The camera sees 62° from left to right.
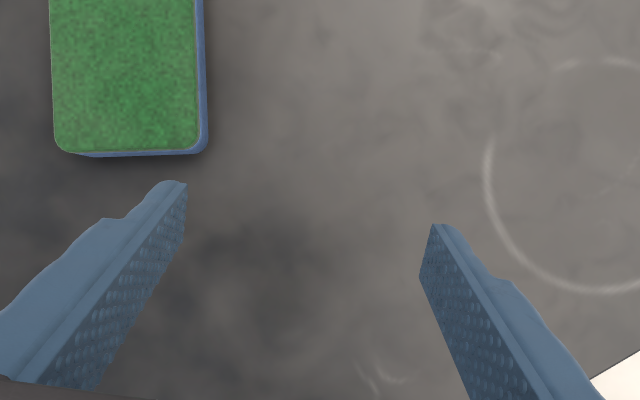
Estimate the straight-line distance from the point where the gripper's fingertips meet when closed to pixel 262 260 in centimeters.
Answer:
7.6

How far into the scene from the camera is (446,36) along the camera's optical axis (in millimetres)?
281

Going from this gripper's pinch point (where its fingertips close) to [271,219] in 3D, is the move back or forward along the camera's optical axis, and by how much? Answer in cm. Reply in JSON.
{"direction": "forward", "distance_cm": 7.0}

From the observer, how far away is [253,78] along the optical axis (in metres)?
0.277

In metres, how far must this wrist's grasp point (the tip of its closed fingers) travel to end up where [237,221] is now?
0.079

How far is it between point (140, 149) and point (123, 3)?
0.066m

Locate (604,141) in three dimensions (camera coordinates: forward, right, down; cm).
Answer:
(28.4, 15.1, -3.1)

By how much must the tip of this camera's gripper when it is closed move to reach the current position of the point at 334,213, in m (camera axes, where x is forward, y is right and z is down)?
(0.071, 0.013, -0.005)

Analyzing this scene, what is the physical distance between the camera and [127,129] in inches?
9.57

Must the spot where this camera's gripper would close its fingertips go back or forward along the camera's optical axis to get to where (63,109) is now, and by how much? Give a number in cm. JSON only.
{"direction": "forward", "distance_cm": 3.4}

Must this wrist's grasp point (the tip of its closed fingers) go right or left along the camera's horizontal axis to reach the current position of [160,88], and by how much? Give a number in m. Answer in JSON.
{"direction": "left", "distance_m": 0.067}

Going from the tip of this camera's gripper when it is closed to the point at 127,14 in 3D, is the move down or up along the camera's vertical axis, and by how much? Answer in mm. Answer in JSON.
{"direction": "up", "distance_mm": 96}

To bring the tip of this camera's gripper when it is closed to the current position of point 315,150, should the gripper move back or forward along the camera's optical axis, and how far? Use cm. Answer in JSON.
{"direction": "forward", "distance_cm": 7.1}

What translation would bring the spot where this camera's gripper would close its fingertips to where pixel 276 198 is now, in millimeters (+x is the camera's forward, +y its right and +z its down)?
(70, -17, -13)

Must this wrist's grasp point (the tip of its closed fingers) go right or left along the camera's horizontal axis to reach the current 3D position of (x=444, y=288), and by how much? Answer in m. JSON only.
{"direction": "right", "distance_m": 0.047}

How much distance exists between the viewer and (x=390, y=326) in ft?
0.919

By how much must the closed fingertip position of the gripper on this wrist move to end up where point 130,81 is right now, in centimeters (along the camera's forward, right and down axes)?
(3.5, -8.1, -6.6)

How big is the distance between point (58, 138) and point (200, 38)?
0.081 m

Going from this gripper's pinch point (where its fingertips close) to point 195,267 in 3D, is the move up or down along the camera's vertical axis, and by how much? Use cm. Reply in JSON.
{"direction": "down", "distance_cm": 2.2}

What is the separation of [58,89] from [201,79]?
0.064 meters
